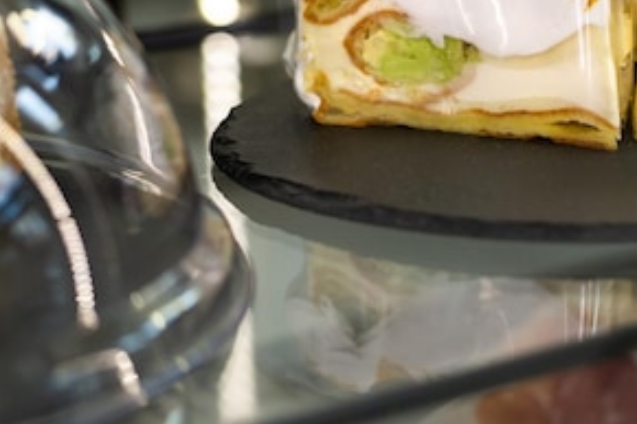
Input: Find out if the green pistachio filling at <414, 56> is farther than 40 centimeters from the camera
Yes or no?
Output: Yes
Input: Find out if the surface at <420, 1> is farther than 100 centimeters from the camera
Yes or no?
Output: No
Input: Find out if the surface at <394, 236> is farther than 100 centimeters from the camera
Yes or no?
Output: No
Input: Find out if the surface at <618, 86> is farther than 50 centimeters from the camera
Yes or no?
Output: Yes
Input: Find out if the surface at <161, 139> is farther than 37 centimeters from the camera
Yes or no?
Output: Yes
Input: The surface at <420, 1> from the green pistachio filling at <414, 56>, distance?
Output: 1.9 centimeters
